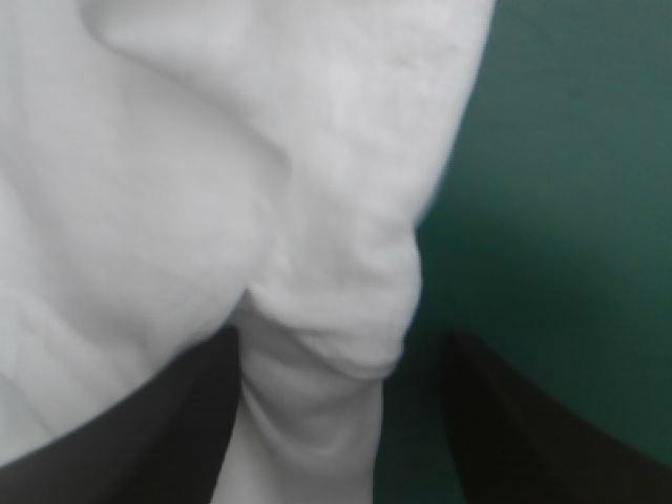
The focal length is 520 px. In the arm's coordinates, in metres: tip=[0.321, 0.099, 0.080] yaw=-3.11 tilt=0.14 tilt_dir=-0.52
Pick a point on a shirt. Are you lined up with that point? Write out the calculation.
Shirt: at (327, 316)
Going straight down, the gripper lands at: (340, 363)
Offset right in the picture ≈ -0.003 m
Offset up in the picture ≈ 0.015 m
Picture right, in the arm's axes = (cos(yaw), sin(yaw)) = (cos(-3.11), sin(-3.11)) = (-1.000, -0.032)
Picture up, in the arm's axes = (-sin(yaw), cos(yaw)) = (0.032, -1.000)
Move = offset right × picture right + offset up × picture up = -0.003 × (-1.000, -0.032) + 0.015 × (0.032, -1.000) = (0.003, -0.015) m
New position = tip + move = (0.321, 0.099) + (0.003, -0.015) = (0.324, 0.084) m
Distance to move = √(0.003² + (-0.015)²) = 0.015 m
Lined up (within 0.02 m)? 0.015 < 0.02, so yes
